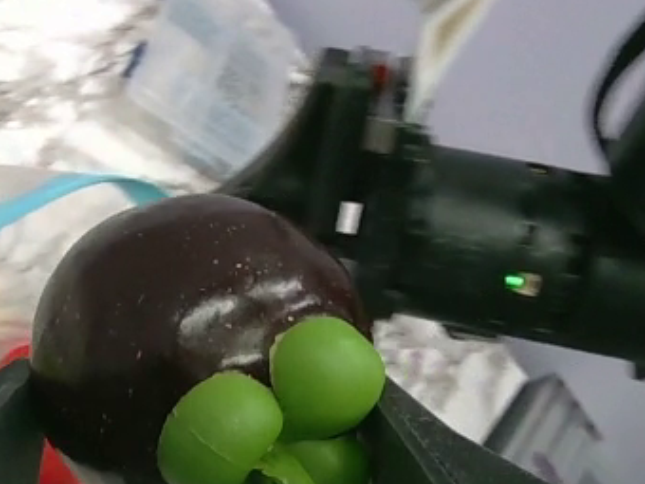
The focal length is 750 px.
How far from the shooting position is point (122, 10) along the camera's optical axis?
67.2cm

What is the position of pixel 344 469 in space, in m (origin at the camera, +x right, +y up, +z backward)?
(0.003, -0.038, -0.122)

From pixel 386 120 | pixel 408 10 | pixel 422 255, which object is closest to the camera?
pixel 386 120

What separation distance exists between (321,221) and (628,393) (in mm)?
711

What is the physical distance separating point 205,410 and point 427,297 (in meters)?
0.130

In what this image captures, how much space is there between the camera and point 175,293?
0.121m

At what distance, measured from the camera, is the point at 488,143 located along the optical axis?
2.648ft

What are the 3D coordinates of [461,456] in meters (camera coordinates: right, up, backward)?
(0.018, -0.028, -0.098)

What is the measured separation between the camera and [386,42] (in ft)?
2.695

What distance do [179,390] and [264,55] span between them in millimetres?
633

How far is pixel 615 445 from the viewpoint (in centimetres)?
86.0

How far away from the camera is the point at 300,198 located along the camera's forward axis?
23.2cm

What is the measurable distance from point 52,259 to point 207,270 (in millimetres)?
412

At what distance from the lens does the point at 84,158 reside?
562 millimetres

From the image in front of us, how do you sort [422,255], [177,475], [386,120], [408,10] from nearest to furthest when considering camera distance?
[177,475] → [386,120] → [422,255] → [408,10]

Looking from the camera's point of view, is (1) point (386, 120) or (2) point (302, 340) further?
(1) point (386, 120)

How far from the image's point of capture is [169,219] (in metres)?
0.132

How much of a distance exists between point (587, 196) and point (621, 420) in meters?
0.696

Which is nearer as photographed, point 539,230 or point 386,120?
point 386,120

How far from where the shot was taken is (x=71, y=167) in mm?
549

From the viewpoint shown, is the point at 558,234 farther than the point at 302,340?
Yes

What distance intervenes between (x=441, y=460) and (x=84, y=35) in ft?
1.993

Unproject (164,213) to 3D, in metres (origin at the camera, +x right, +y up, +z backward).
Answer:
(-0.029, 0.005, -0.134)
